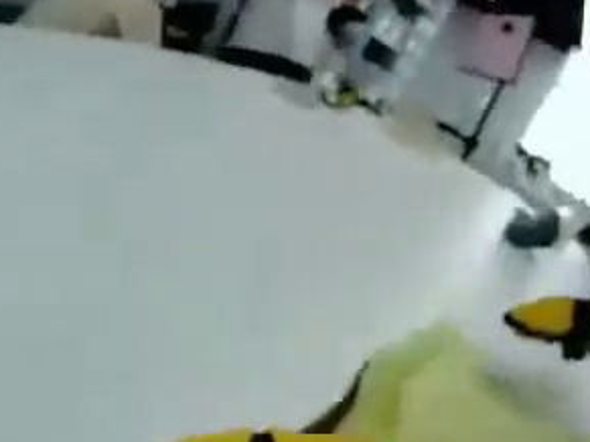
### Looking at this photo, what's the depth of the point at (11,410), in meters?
0.131 meters

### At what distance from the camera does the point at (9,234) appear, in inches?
8.5 inches

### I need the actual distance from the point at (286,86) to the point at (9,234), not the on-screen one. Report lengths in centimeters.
96.1 centimeters

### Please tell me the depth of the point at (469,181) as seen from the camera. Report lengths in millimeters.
1305 millimeters

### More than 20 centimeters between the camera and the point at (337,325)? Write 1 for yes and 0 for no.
1

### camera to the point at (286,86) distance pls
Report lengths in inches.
43.1 inches

